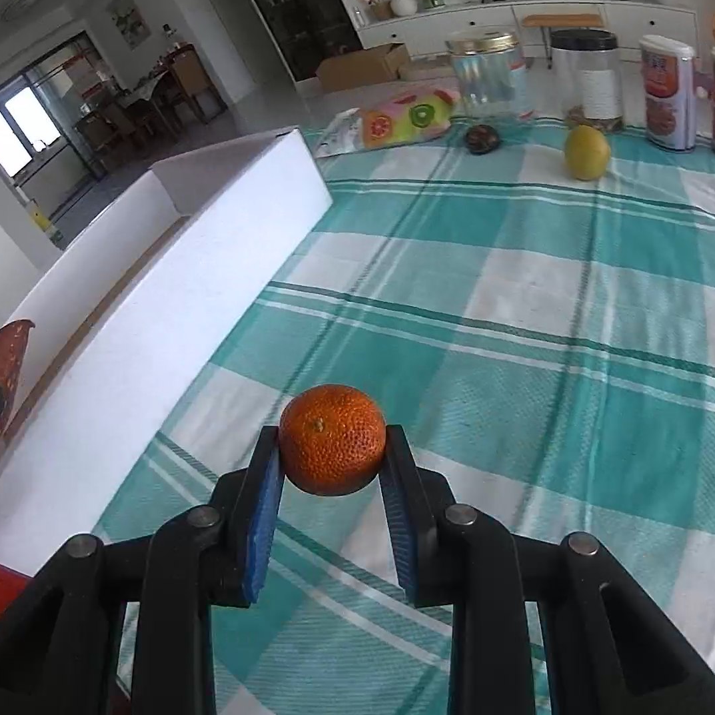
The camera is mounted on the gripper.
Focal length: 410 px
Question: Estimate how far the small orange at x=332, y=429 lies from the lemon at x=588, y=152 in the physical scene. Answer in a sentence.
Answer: It comes to 13.6in.

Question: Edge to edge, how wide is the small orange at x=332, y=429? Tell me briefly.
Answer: Something like 1.1in.

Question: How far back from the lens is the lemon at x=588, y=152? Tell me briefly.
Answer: 11.3in, roughly.

